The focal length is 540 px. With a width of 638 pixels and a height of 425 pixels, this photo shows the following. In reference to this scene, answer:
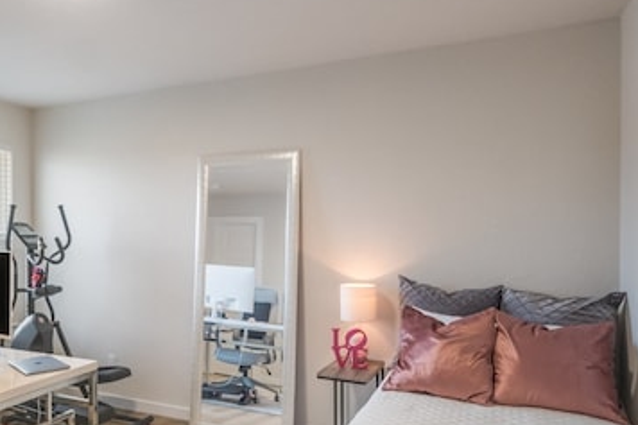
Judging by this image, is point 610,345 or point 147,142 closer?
point 610,345

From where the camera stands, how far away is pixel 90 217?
4373 mm

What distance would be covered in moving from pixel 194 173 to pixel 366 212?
1.37 meters

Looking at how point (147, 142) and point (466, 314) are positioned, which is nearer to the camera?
point (466, 314)

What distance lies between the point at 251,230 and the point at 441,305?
4.59 feet

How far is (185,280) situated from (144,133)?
125 centimetres

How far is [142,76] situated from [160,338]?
2042 millimetres

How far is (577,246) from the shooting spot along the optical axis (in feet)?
10.6

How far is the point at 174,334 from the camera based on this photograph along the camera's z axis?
4.12 m

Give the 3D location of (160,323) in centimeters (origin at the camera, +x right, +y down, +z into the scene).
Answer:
(-127, 88, 416)

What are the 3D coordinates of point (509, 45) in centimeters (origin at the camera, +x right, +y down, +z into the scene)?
(109, -99, 336)

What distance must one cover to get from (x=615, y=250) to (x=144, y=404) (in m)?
3.38

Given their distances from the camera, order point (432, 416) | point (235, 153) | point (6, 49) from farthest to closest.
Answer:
point (235, 153) → point (6, 49) → point (432, 416)

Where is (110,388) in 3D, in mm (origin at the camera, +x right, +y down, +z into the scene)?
(-1735, 1455, 4287)

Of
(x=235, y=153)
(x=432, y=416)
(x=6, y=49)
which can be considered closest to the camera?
(x=432, y=416)

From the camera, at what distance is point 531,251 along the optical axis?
3.31 meters

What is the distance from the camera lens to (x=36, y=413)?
3667 mm

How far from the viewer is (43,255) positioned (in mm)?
4087

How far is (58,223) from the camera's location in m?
4.52

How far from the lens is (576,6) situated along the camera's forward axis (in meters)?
2.95

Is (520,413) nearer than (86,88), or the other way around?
(520,413)

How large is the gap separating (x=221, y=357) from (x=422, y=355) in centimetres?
168

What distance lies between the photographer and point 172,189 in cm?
412
